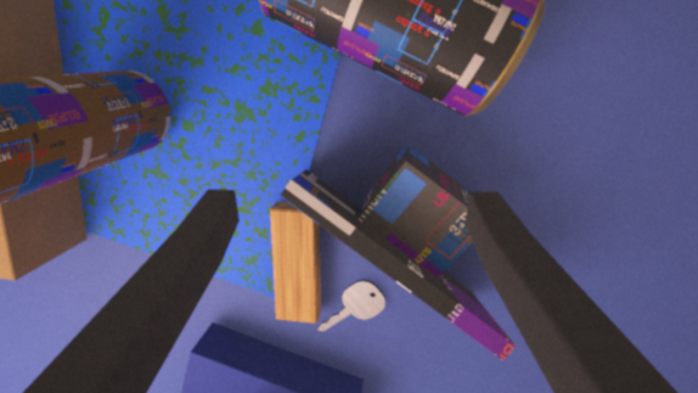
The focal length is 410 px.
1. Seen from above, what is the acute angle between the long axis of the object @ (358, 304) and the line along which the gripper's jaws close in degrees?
approx. 41 degrees
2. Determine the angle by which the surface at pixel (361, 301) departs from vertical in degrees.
approx. 90 degrees
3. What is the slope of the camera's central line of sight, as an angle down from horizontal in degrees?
approx. 69 degrees
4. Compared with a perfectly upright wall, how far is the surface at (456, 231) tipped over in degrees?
approx. 90 degrees
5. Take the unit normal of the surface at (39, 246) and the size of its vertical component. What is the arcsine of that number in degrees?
approx. 0 degrees
